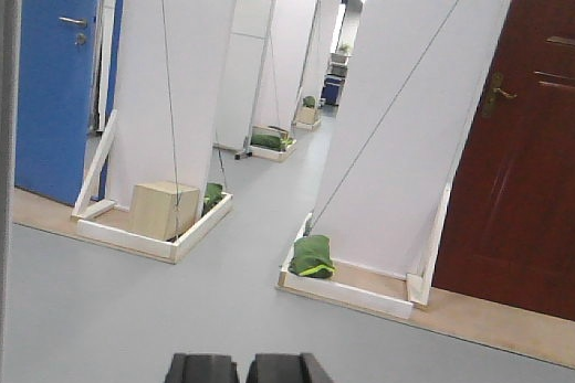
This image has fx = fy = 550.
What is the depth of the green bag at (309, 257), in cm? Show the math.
Real size ≈ 18.0 cm
Edges: (293, 257), (330, 257)
Apparent size = 330 - 293 = 37 px
Depth = focal length * real size / apparent size = 550 * 18.0 / 37 = 267.6 cm
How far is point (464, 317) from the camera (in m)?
2.71
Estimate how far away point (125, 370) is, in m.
1.80
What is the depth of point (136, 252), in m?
2.72
